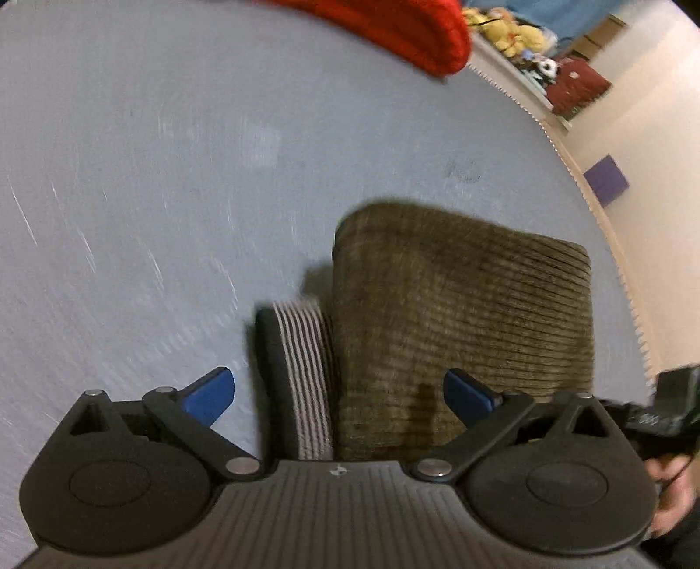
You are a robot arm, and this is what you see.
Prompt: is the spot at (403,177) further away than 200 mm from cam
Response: yes

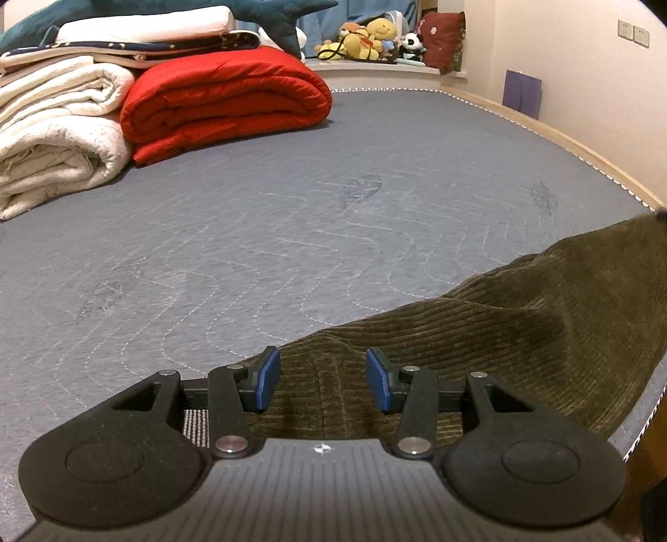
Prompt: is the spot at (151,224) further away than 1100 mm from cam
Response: no

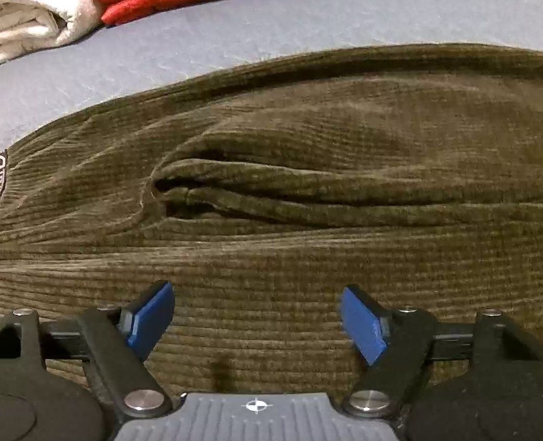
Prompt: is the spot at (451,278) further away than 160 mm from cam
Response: yes

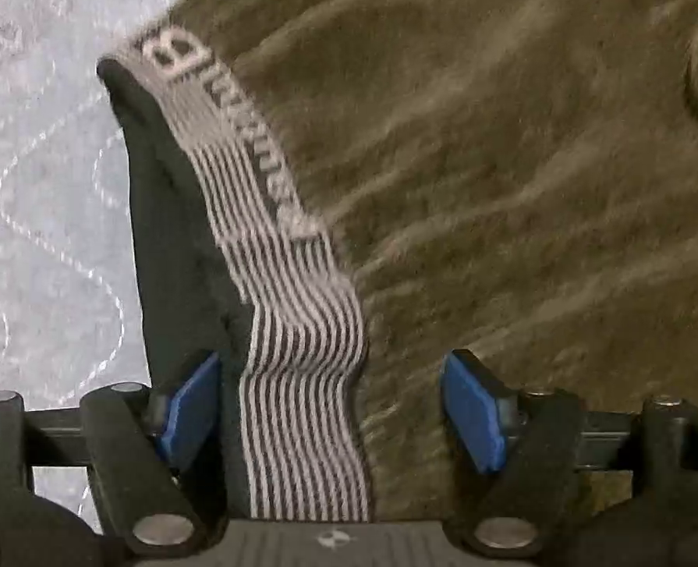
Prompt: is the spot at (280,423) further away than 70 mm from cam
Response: yes

